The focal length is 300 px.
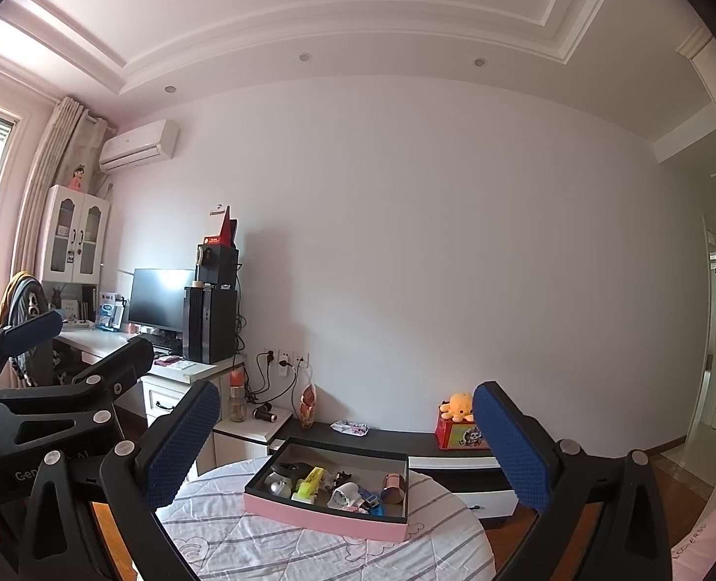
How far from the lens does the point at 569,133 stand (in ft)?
4.985

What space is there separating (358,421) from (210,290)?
3.396 feet

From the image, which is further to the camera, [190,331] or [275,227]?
[275,227]

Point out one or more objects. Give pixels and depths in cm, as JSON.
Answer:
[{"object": "yellow plush toy", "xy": [458, 406], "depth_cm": 131.8}]

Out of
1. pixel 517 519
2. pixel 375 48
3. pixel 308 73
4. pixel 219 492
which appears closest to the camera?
pixel 219 492

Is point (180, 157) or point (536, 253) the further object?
point (180, 157)

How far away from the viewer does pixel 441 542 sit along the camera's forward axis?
0.358m

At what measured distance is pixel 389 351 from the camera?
155.5 cm

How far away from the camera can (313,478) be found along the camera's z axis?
1.597 feet

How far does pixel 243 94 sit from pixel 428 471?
2.573 metres

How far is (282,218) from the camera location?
1654 mm

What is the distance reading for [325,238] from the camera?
1623 millimetres

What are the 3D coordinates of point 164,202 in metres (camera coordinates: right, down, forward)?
(-1.356, -0.633, 1.759)

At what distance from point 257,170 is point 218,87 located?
0.890 metres

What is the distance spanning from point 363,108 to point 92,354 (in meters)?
2.148

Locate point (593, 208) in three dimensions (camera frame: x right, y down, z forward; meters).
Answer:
(1.544, -0.547, 1.484)

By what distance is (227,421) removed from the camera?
1.315 metres

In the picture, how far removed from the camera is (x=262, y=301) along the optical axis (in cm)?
163.4
